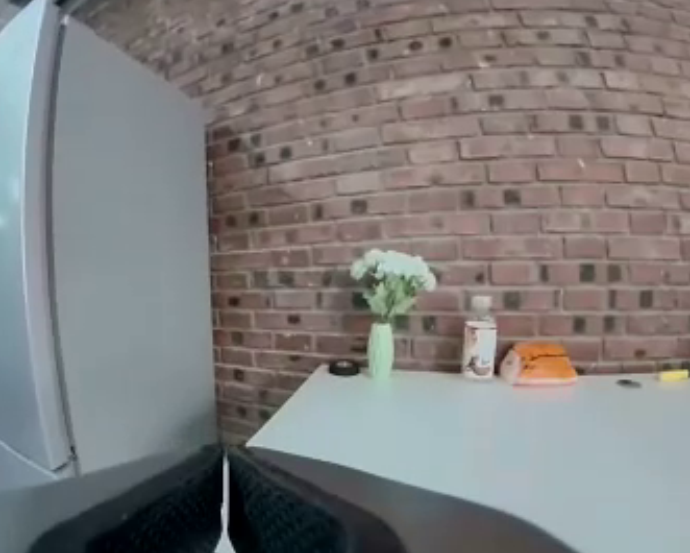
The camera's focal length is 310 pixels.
Query: Where along the depth axis is the spot at (428, 178), counting from the camera, in mm? Just the number.
Result: 788
Query: Where along the depth axis is the spot at (215, 372), counting from the camera, in mm? Just the number.
Result: 907
Query: Where along the depth axis is the spot at (405, 303), counting from the camera, in mm? Just the number.
Result: 708
